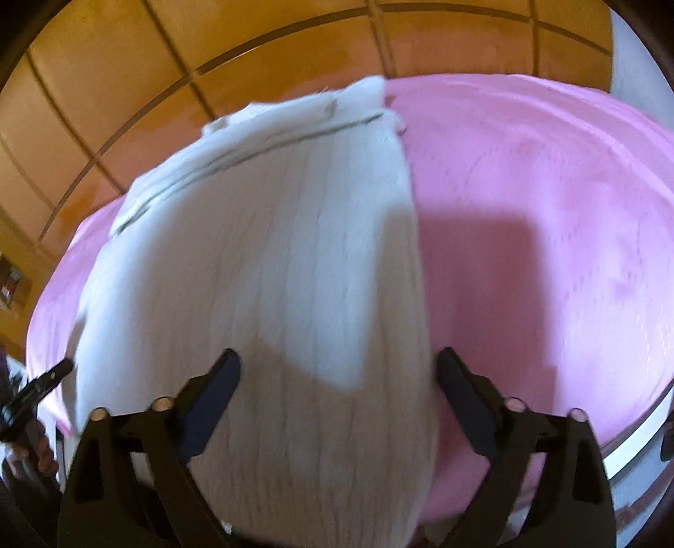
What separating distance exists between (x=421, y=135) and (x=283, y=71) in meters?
0.36

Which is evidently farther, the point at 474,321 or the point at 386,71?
the point at 386,71

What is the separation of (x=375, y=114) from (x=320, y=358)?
0.737 ft

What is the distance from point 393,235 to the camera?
141 millimetres

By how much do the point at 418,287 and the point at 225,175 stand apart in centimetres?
21.9

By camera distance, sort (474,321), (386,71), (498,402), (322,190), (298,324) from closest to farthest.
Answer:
(498,402)
(474,321)
(298,324)
(322,190)
(386,71)

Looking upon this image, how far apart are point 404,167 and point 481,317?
11.7cm

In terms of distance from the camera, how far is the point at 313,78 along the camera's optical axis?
39.2cm

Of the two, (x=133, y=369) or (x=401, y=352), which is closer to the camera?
(x=401, y=352)

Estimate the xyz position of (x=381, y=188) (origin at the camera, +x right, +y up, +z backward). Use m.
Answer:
(0.031, 0.059, -0.162)

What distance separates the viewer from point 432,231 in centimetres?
13.9

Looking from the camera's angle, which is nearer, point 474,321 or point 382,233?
point 474,321

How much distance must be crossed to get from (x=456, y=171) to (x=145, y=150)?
66.5 cm

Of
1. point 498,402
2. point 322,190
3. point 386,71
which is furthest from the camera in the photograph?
point 386,71

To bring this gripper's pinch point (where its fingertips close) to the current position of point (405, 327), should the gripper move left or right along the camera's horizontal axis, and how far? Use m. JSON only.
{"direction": "right", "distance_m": 0.031}

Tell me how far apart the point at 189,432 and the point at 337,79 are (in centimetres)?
55.2

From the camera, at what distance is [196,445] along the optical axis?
0.06 meters

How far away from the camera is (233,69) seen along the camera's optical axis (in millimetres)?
354

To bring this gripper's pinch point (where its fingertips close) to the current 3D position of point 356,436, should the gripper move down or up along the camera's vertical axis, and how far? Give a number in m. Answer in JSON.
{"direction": "down", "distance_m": 0.030}

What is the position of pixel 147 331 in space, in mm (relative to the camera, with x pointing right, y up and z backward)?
(-142, -40, -155)

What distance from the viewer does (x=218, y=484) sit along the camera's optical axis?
91mm

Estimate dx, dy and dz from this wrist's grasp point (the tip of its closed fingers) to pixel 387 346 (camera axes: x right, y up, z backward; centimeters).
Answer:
(2.3, 0.6, 1.8)

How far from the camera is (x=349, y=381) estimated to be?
0.354ft

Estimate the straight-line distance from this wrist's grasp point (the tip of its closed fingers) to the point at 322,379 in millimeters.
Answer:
21

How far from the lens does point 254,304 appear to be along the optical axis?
140 millimetres

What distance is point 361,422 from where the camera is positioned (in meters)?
0.10

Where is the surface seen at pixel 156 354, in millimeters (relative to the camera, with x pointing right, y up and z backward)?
(-123, -53, -141)
